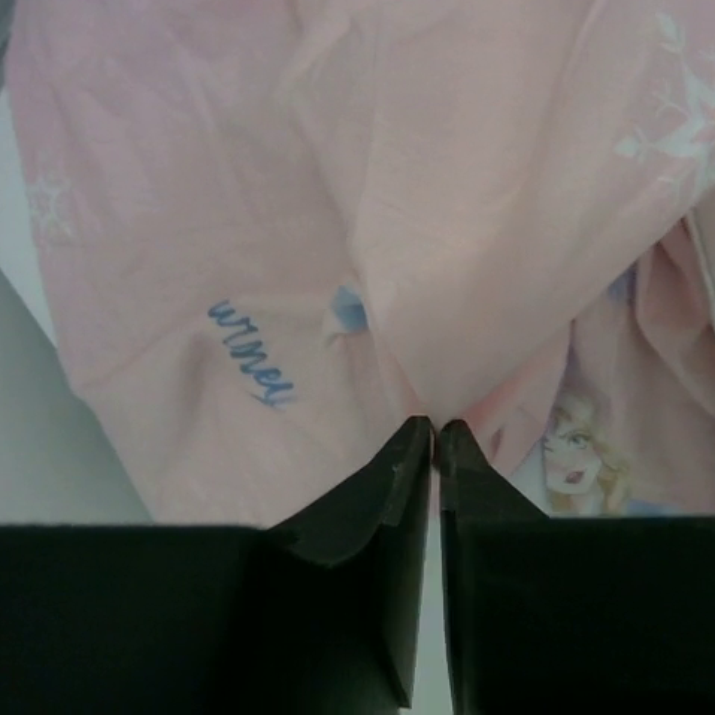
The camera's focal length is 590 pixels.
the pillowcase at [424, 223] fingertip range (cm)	5.4
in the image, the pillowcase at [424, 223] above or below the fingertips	above
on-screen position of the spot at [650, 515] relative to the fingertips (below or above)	below
